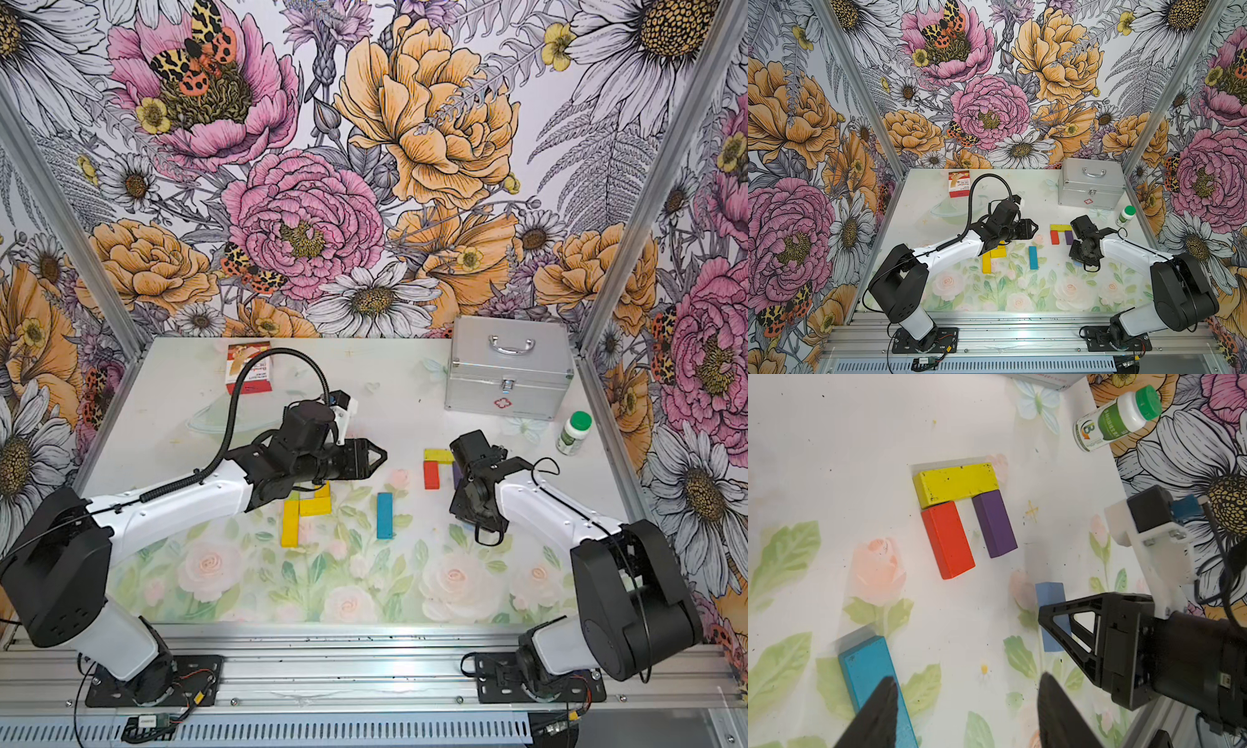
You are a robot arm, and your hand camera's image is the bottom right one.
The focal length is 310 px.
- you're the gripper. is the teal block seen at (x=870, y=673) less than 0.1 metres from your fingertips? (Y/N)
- N.
